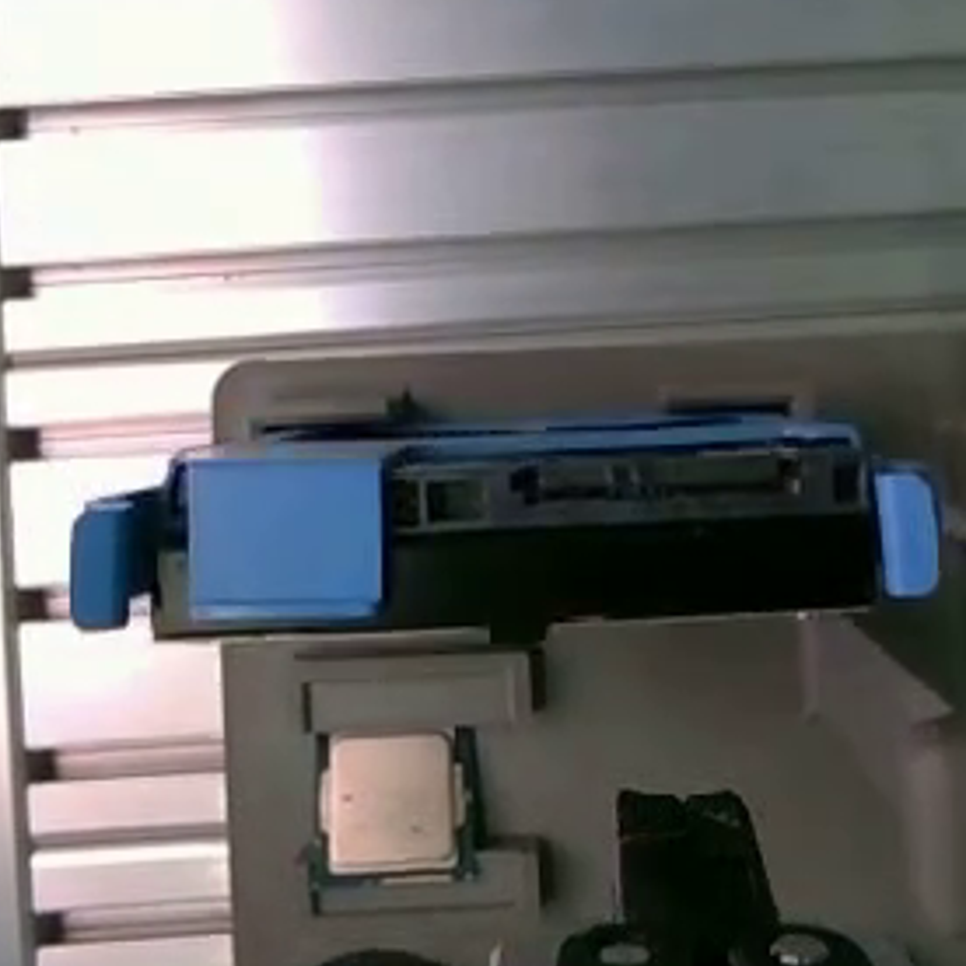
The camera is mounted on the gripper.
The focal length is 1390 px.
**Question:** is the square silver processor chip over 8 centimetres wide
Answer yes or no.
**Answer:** no

